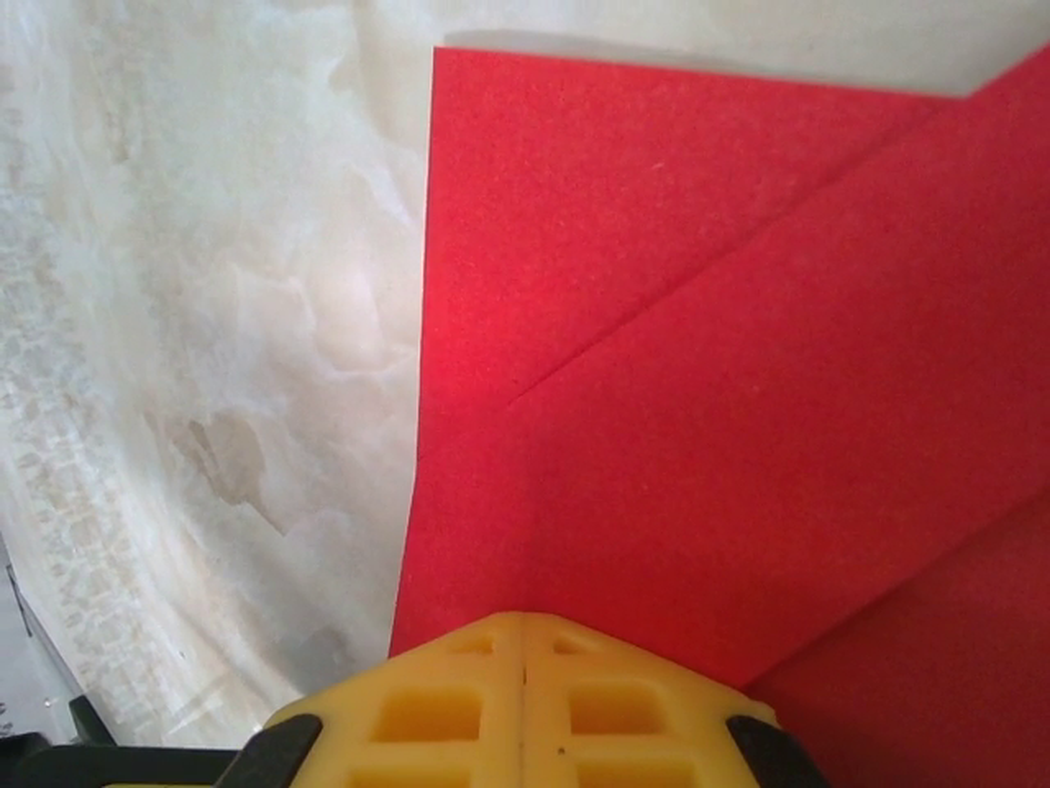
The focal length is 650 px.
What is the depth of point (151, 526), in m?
0.212
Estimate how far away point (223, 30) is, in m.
0.105
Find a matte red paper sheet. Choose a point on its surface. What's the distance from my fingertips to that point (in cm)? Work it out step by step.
Where the fingertips would meet: pixel (530, 644), depth ~ 9.3 cm
Matte red paper sheet: pixel (734, 419), depth ~ 6.2 cm
Forward = object depth - fingertip depth = 6.2 - 9.3 = -3.1 cm
Right of the fingertips ~ 1.9 cm
Down from the fingertips ~ -3.4 cm
Total distance = sqrt(forward**2 + right**2 + down**2) = sqrt((-3.1)**2 + 1.9**2 + (-3.4)**2) = 5.0 cm
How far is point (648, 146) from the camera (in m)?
0.060
